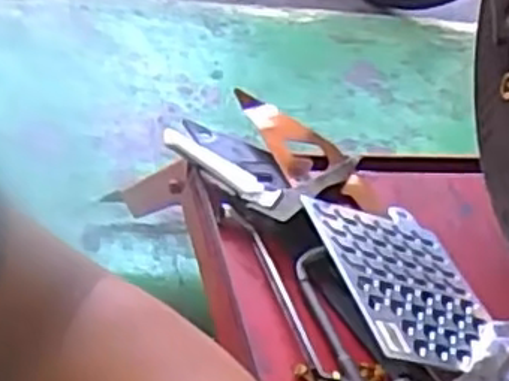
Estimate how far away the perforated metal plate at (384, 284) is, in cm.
69.2
